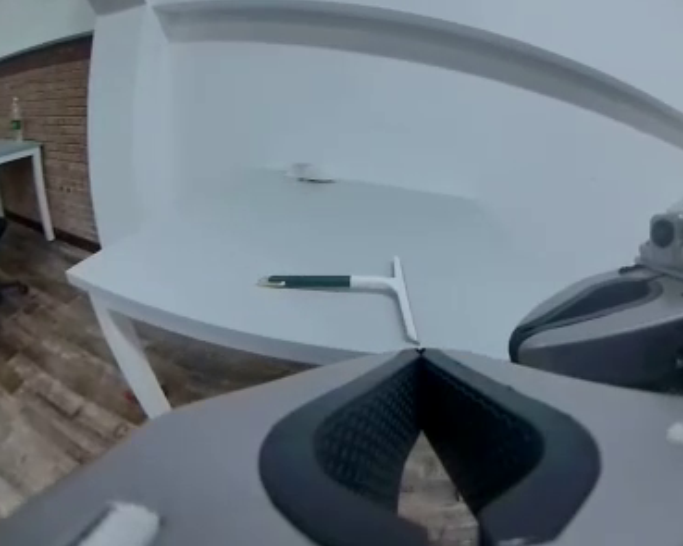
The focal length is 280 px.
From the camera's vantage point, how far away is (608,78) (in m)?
0.68

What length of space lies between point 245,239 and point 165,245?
174 mm

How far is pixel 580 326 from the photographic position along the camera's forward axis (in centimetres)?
9.4

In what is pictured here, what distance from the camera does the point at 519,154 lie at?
1030 mm

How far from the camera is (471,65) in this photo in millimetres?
892

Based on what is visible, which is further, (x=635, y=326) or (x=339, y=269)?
(x=339, y=269)

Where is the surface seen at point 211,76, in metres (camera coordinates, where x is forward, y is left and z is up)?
(1.131, 0.668, 0.873)

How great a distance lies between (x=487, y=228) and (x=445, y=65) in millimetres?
745

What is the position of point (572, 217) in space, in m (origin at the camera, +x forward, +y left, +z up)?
(1.115, -1.198, 0.256)

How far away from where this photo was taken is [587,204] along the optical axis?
106.2 cm

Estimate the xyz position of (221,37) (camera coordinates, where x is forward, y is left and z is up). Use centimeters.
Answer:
(103.6, 63.6, 103.0)

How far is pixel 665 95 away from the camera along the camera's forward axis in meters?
0.59

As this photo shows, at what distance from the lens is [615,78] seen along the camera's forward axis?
66.1 centimetres

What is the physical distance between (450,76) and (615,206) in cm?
117.8

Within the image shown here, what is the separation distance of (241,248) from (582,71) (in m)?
1.50

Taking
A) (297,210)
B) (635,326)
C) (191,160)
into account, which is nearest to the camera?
(635,326)

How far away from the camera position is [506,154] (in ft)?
3.43

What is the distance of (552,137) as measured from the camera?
3.122ft

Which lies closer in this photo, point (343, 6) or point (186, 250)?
point (186, 250)

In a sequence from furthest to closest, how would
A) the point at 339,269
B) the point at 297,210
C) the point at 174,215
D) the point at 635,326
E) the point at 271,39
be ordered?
the point at 271,39 > the point at 297,210 > the point at 174,215 > the point at 339,269 > the point at 635,326

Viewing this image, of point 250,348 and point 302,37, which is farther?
point 302,37

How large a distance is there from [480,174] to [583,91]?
0.69 m

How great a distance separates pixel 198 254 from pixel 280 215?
28.3cm
